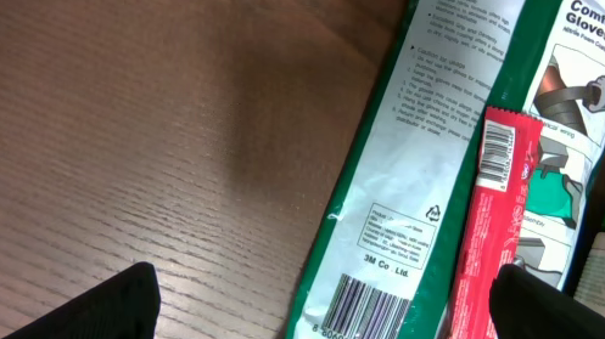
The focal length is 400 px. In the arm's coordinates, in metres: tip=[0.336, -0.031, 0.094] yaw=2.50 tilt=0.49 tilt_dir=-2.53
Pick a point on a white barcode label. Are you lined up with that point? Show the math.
White barcode label: pixel (498, 133)
Where the gripper would land: (286, 214)
Offset right in the picture ≈ 0.102 m
Offset up in the picture ≈ 0.042 m
Picture right, in the arm's axes = (cos(yaw), sin(yaw)) = (cos(2.50), sin(2.50)) = (-0.801, 0.598)
Picture up, in the arm's axes = (-sin(yaw), cos(yaw)) = (-0.598, -0.801)
Move = offset right × picture right + offset up × picture up = 0.102 × (-0.801, 0.598) + 0.042 × (-0.598, -0.801) = (-0.107, 0.027) m
Goal = tip + move = (0.336, -0.031) + (-0.107, 0.027) = (0.229, -0.004) m
Length of the move = √((-0.107)² + 0.027²) = 0.110 m
Lined up (within 0.02 m)? 0.110 ≥ 0.02, so no
